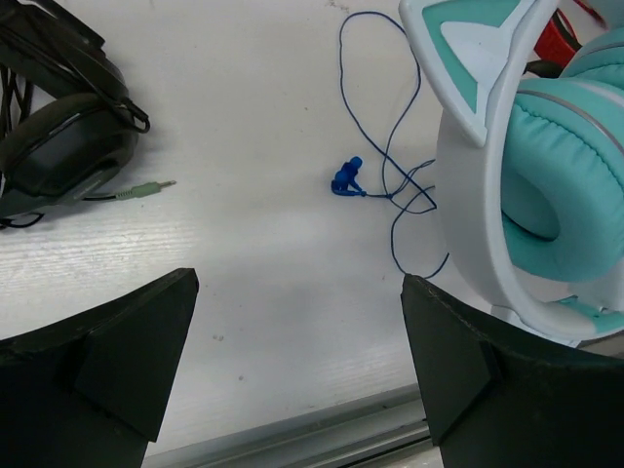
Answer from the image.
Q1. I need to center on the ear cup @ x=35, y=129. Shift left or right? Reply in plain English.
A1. To center on the ear cup @ x=35, y=129, the arm must translate left.

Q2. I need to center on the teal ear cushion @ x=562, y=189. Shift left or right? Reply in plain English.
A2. To center on the teal ear cushion @ x=562, y=189, the arm must translate right.

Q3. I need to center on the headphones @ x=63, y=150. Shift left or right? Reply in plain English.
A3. To center on the headphones @ x=63, y=150, the arm must translate left.

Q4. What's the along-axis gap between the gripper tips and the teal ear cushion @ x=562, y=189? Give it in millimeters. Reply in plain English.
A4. Only counting the approach direction, the teal ear cushion @ x=562, y=189 is forward of the fingertip plane by 10 millimeters.

